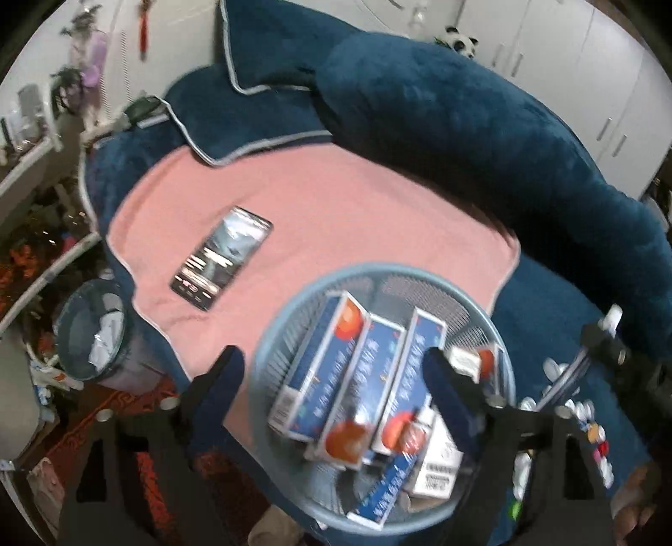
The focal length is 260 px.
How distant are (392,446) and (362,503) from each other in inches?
2.07

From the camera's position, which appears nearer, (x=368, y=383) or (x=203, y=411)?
(x=203, y=411)

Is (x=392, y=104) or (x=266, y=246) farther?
(x=392, y=104)

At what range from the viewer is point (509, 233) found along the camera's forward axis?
47.8 cm

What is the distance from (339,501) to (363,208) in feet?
1.313

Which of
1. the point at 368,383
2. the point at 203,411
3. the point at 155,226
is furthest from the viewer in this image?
the point at 155,226

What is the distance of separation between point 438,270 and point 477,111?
34.3 cm

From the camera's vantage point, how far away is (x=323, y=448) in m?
0.156

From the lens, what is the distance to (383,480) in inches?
5.60

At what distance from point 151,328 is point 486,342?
39.7cm

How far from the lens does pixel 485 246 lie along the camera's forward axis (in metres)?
0.445

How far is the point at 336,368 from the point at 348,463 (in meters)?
0.076

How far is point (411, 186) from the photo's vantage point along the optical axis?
0.512 m

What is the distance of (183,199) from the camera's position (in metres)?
0.346

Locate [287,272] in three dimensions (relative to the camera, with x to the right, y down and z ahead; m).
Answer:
(-0.061, -0.001, 0.322)

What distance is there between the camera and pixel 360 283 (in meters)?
0.258

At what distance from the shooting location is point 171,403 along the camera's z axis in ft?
0.233

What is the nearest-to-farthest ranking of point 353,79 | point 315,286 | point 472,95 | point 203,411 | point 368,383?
point 203,411
point 368,383
point 315,286
point 472,95
point 353,79

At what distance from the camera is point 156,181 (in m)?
0.347

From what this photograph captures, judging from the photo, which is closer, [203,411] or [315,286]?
[203,411]

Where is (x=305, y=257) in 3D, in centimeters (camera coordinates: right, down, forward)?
(-4.0, -2.1, 34.0)

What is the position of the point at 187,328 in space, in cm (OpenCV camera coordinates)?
(-17.5, 6.4, 26.6)

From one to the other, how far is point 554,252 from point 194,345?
2.224 feet
